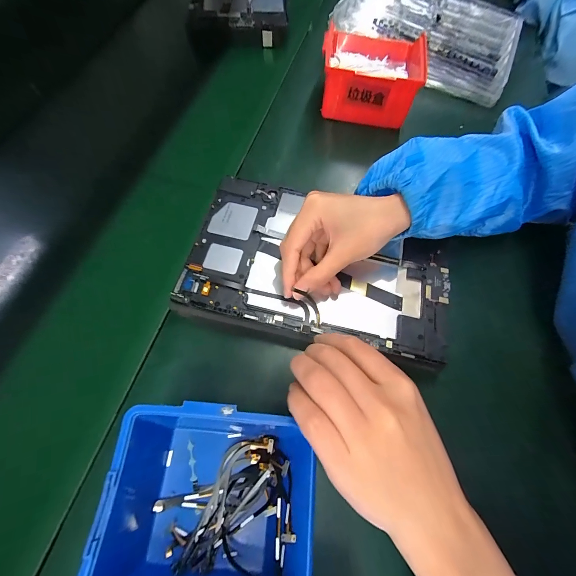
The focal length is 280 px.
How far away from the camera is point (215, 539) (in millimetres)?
199

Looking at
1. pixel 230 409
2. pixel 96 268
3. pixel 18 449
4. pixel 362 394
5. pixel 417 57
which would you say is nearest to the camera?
pixel 362 394

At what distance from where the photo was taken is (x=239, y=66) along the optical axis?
0.473 metres

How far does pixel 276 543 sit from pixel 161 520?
8.8cm

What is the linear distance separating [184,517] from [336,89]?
1.527 feet

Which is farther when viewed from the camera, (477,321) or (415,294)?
(477,321)

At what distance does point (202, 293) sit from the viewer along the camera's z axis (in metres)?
0.253

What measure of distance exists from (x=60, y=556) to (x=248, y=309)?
21.7 centimetres

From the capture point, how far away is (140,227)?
0.325m

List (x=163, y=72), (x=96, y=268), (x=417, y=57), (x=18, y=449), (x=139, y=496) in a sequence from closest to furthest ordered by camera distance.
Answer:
(x=139, y=496) < (x=18, y=449) < (x=96, y=268) < (x=417, y=57) < (x=163, y=72)

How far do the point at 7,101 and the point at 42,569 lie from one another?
67.4 centimetres

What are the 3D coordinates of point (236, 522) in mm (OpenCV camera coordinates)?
(-37, 168, 202)

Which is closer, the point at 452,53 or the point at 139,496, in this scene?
the point at 139,496

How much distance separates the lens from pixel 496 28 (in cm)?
47.0

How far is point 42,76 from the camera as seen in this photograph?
0.498 metres

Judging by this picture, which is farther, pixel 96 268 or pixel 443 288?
pixel 96 268

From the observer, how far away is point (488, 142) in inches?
10.98

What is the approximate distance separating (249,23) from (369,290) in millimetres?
480

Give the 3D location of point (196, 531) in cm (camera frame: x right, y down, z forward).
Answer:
(-6.6, 17.5, 20.3)

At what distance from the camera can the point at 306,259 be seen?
26.0 cm

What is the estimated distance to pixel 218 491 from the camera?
0.214m

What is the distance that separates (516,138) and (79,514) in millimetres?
487

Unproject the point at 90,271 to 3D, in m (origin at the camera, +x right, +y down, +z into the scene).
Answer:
(-0.216, -0.018, 0.309)
